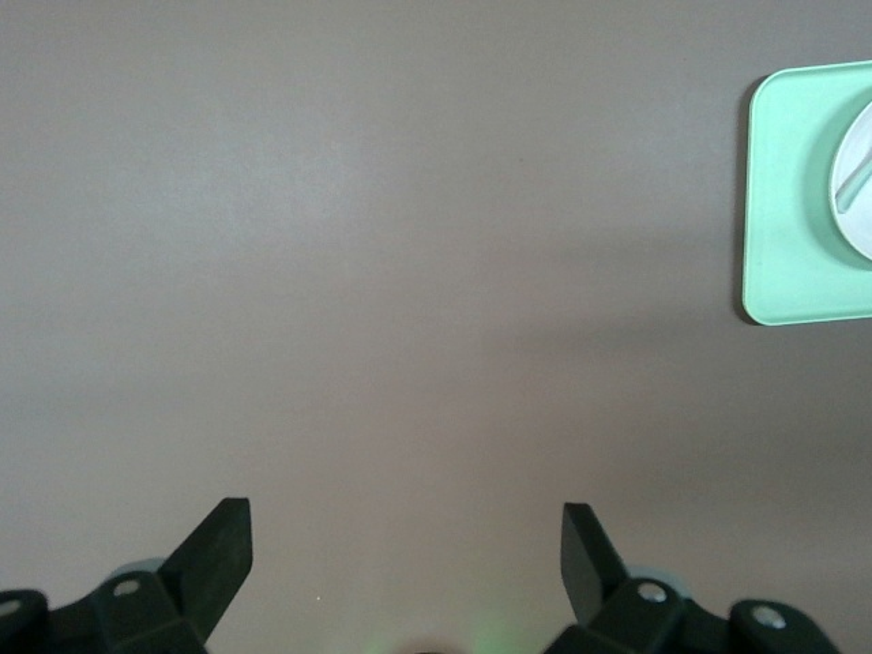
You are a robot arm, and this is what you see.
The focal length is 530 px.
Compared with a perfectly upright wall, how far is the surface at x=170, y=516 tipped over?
90 deg
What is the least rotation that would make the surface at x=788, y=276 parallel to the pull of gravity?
89 deg
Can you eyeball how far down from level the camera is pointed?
78 deg
